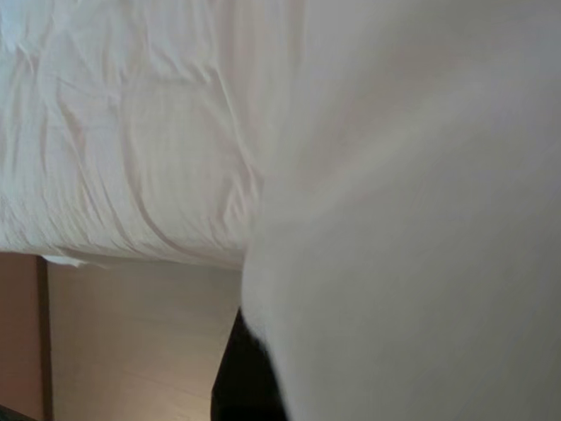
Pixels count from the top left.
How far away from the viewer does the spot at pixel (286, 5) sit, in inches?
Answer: approximately 13.3in
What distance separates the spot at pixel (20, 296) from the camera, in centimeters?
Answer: approximately 222.9cm
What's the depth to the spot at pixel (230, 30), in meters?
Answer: approximately 0.378m
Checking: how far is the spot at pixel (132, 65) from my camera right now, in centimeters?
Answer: approximately 48.9cm
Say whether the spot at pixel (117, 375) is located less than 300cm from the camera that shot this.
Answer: yes
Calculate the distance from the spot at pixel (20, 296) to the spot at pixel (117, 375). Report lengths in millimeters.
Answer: approximately 745mm
